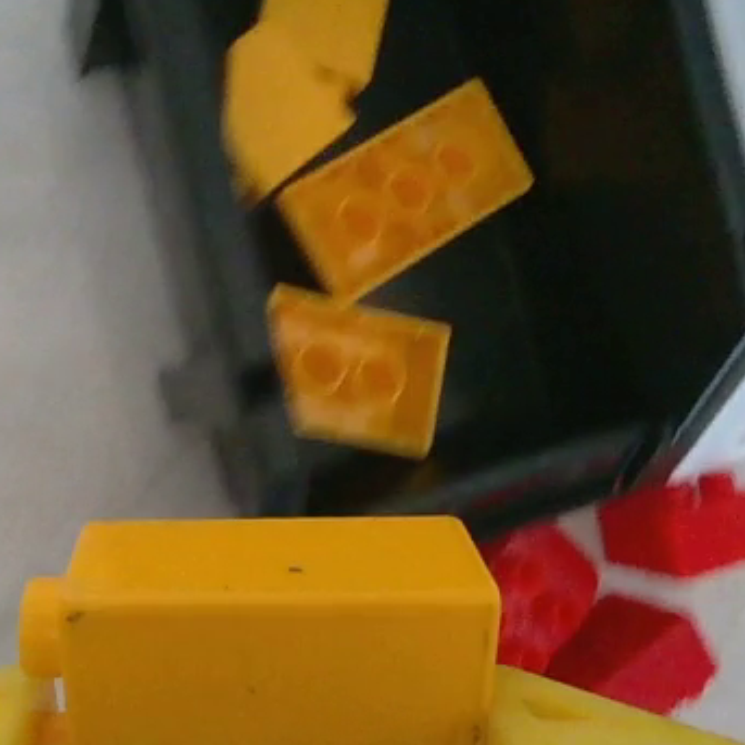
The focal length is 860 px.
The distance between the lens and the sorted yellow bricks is 8 inches.
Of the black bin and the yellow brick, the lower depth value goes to the yellow brick.
